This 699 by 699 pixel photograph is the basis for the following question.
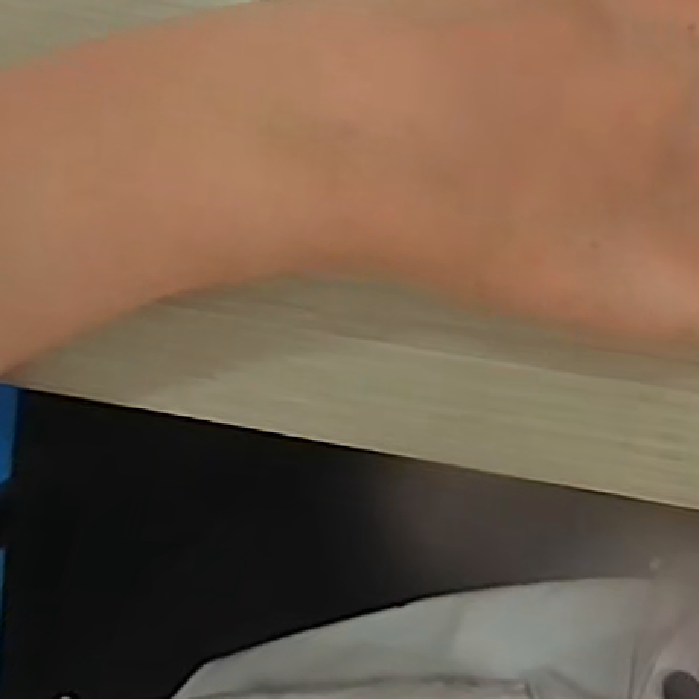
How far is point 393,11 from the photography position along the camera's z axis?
0.154 m

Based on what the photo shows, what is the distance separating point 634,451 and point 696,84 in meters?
0.100

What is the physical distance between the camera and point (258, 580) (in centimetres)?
67.8

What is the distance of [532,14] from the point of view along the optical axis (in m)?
0.145

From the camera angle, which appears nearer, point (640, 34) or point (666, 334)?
point (640, 34)

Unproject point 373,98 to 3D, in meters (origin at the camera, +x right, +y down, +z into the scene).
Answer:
(0.004, -0.041, 0.151)

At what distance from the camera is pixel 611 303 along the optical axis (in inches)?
6.36

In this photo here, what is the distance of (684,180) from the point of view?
0.455ft

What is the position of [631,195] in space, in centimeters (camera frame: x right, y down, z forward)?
(4.5, -2.4, 14.3)

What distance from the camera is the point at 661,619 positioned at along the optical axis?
0.310m

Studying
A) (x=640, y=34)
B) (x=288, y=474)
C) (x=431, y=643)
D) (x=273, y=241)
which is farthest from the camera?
(x=288, y=474)

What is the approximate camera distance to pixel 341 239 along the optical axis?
158mm

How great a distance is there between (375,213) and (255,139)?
0.023 m

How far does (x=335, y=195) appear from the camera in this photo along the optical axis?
6.08 inches

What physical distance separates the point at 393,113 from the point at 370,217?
1.8 cm

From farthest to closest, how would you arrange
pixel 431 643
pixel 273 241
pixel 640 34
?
pixel 431 643 > pixel 273 241 > pixel 640 34

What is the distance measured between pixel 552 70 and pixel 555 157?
0.014m

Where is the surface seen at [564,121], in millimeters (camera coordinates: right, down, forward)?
(34, -36, 141)

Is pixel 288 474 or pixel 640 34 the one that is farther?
pixel 288 474

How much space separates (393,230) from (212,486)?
1.686ft

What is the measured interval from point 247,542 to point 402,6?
0.551 m

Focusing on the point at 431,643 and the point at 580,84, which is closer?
the point at 580,84

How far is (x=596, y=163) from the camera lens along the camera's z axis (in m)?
0.142
